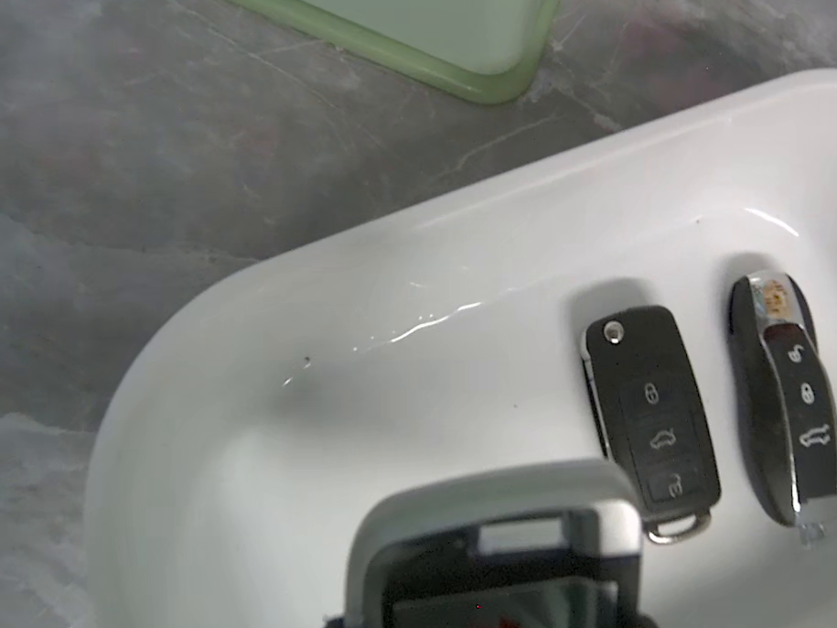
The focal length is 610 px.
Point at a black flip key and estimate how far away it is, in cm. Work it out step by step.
Position in the image: (646, 399)
Edge pixels: (601, 438), (702, 412)
Size in pixels = √((702 − 601)² + (438 − 412)²) = 104 px
Actual size ≈ 3.4 cm
Distance = focal length × actual size / size in pixels = 610 × 3.4 / 104 = 19.9 cm
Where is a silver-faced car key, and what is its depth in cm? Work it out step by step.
Position in the image: (792, 438)
Edge pixels: (741, 414), (832, 399)
Size in pixels = √((832 − 741)² + (414 − 399)²) = 92 px
Actual size ≈ 2.9 cm
Distance = focal length × actual size / size in pixels = 610 × 2.9 / 92 = 19.2 cm
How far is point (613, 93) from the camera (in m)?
0.236
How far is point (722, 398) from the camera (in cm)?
21.6
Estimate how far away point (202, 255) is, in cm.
20.0
